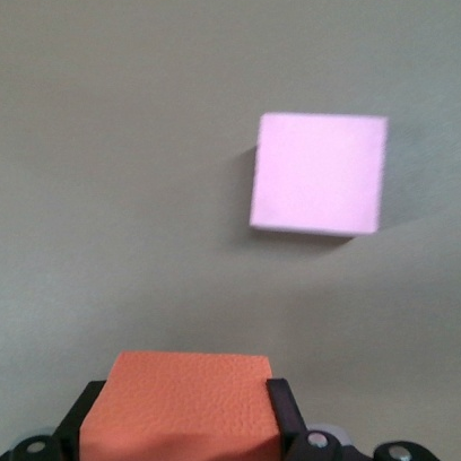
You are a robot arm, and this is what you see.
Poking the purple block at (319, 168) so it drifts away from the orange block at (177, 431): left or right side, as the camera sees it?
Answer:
Left.
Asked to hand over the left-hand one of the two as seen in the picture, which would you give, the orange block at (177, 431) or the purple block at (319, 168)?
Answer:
The orange block.
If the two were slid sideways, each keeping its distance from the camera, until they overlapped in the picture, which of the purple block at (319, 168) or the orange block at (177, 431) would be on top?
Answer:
The orange block.
